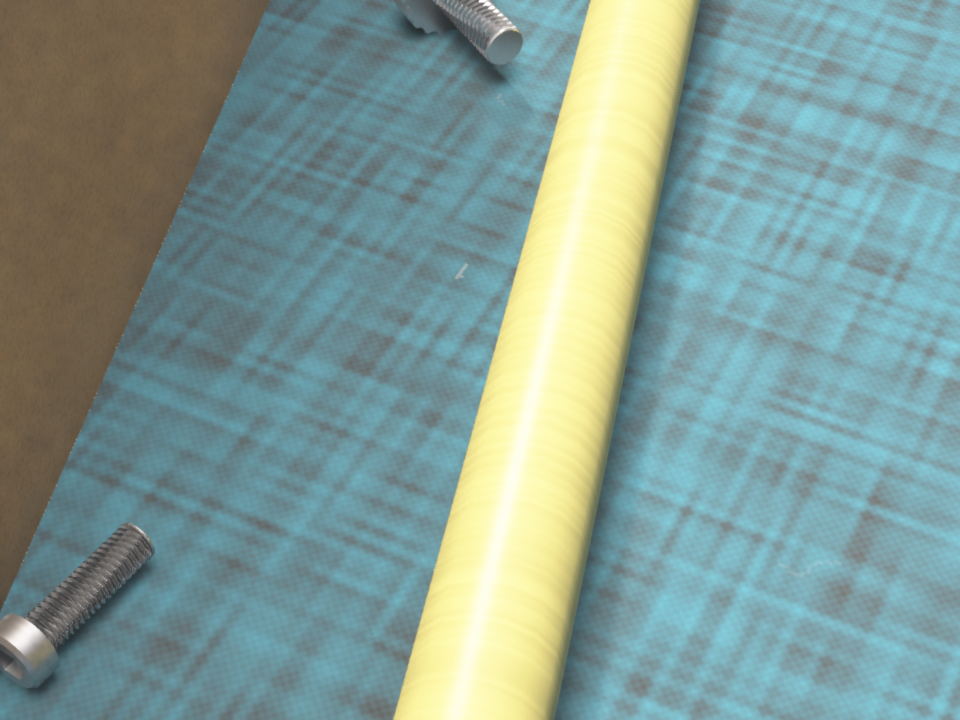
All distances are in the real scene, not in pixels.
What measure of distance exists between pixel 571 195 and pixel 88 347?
0.098 metres

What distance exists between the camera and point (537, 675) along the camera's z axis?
0.283 meters

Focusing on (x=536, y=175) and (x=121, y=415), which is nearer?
(x=121, y=415)

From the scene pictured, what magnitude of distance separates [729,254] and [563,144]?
43 mm

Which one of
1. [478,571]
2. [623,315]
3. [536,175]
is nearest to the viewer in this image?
[478,571]

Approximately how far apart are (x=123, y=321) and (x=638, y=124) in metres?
0.112

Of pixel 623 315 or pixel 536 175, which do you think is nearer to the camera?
pixel 623 315

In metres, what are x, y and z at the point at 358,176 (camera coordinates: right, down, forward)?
(-0.027, -0.040, 0.398)

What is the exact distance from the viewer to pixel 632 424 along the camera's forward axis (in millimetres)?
348

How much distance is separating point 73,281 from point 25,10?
5.7cm

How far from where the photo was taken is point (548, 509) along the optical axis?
0.302m

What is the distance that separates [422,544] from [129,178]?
0.095 metres

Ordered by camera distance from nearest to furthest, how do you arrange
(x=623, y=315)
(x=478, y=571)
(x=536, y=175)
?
1. (x=478, y=571)
2. (x=623, y=315)
3. (x=536, y=175)

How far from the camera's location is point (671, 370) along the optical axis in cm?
35.8

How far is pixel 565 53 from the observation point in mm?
430

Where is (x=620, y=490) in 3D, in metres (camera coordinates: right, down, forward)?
(0.026, 0.024, 0.337)

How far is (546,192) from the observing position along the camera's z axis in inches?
14.28

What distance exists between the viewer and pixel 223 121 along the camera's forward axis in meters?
0.411

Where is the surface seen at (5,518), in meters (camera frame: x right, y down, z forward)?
(-0.082, 0.027, 0.313)

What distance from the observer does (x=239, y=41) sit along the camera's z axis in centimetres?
42.2

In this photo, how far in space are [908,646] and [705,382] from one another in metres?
0.069

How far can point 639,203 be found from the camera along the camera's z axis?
0.361m
